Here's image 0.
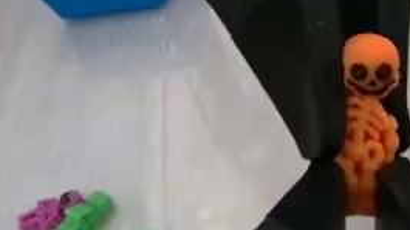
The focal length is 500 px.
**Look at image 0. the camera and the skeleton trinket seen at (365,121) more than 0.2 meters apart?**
Nope.

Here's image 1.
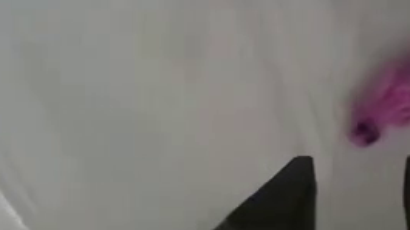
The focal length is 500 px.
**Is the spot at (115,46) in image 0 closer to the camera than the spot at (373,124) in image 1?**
Nope.

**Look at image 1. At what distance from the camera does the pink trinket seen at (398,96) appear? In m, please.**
Approx. 0.122 meters.

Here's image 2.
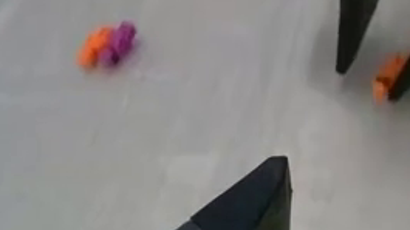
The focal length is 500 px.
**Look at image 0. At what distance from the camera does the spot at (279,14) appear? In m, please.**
Approx. 0.122 meters.

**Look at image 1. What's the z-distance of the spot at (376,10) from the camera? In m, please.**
Approx. 0.112 meters.

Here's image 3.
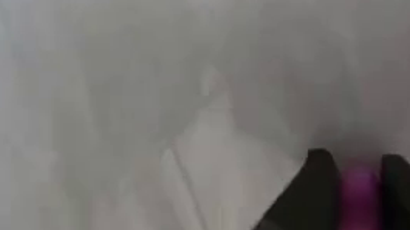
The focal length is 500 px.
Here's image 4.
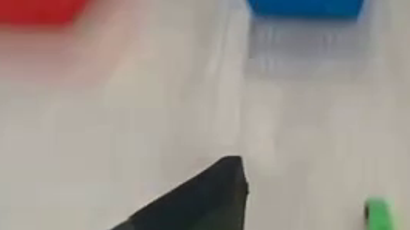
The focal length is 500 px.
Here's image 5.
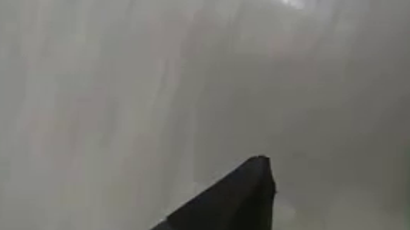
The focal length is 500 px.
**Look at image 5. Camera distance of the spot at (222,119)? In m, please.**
Approx. 0.115 meters.

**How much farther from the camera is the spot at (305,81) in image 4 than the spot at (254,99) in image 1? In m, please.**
0.213 meters.

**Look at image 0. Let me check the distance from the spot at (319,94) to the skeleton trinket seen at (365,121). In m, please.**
Approx. 0.013 meters.

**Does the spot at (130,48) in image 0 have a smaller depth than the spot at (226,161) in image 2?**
Nope.

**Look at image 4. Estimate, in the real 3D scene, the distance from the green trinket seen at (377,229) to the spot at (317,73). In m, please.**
Approx. 0.141 meters.

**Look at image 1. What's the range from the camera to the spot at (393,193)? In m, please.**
Approx. 0.139 meters.

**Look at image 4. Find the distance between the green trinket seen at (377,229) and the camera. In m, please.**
Approx. 0.244 meters.

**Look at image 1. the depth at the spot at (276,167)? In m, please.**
Approx. 0.146 meters.

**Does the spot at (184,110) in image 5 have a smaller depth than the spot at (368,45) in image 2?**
Yep.

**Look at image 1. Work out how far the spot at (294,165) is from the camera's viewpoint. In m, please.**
Approx. 0.100 meters.

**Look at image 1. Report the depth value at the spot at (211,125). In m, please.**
Approx. 0.144 meters.

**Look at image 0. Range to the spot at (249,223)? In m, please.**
Approx. 0.274 meters.

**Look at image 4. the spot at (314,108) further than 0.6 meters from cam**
Nope.

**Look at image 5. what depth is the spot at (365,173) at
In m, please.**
Approx. 0.107 meters.

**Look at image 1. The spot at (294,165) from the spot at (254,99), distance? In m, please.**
Approx. 0.039 meters.

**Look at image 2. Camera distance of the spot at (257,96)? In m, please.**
Approx. 0.337 meters.

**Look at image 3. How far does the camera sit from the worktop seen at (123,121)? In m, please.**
Approx. 0.112 meters.

